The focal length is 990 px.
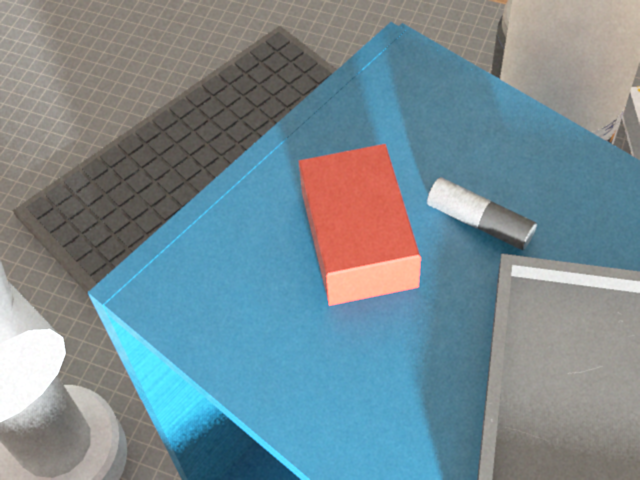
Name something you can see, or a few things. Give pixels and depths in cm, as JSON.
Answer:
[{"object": "box", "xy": [359, 224], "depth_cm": 43.5}]

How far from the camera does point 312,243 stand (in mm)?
463

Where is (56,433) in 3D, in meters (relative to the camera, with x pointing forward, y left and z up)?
(0.636, 0.170, -0.125)

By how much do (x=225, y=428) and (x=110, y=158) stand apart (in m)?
0.30

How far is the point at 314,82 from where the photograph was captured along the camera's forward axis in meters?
0.89

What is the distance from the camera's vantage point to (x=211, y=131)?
2.822 feet

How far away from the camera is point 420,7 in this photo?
95.2cm

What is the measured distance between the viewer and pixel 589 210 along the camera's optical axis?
1.528ft

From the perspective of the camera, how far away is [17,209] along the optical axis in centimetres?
82.9

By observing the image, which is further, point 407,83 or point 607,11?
point 607,11

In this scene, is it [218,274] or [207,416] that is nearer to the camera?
[218,274]

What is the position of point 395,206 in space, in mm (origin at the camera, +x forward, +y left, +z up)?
(439, -34, 15)

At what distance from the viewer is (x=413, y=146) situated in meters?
0.49

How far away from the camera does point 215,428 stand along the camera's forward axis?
2.098ft

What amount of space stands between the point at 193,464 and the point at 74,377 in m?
0.16

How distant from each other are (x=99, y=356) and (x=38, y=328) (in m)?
0.24

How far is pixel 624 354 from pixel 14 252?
1.826 feet
